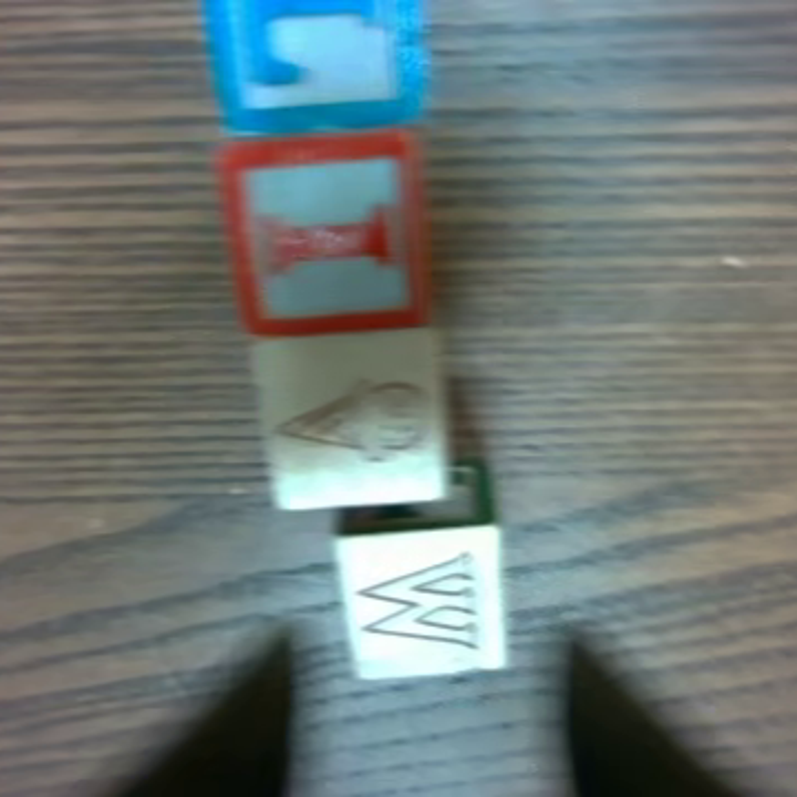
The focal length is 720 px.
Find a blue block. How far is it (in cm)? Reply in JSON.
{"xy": [322, 58], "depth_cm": 10.1}
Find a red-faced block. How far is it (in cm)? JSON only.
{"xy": [322, 189], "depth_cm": 10.7}
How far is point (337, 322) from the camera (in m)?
0.113
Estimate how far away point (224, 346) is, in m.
0.144
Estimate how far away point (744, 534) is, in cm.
15.8
